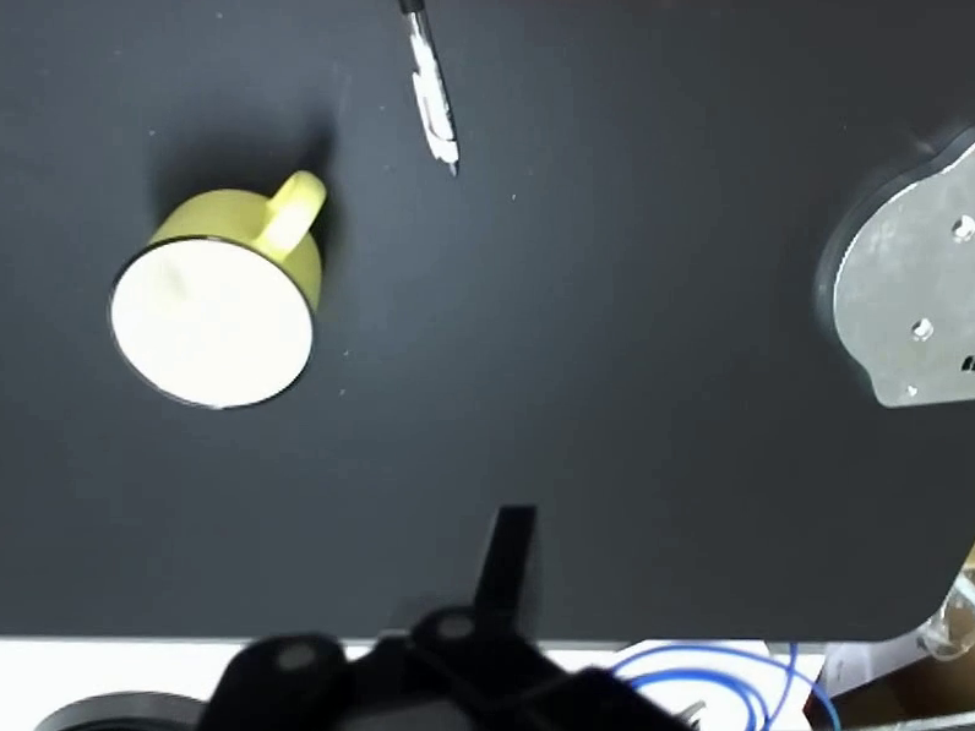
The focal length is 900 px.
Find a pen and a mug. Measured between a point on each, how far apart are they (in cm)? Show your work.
Pen: at (424, 78), depth ≈ 47.7 cm
Mug: at (212, 309), depth ≈ 44.0 cm
Difference across the image ≈ 15.9 cm
Depth difference = 47.7 - 44.0 = 3.7 cm
Total distance = √(difference across the image² + depth difference²) = √(15.9² + 3.7²) = 16.3 cm
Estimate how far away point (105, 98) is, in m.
0.458
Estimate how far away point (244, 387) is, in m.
0.464
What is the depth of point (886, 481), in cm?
69.6
